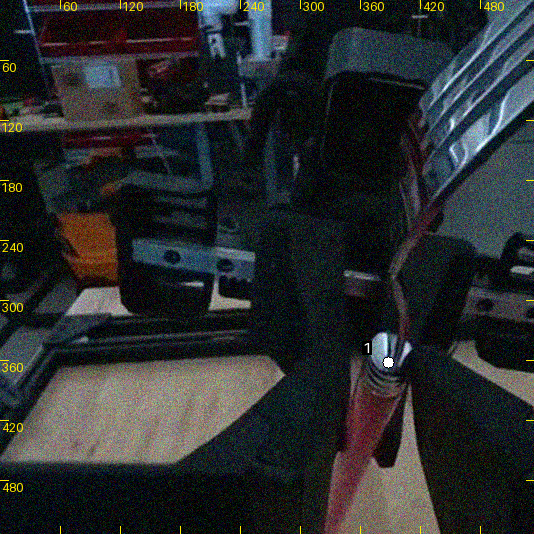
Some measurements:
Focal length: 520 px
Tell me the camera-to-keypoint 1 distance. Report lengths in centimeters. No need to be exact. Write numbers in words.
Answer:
Eleven centimetres
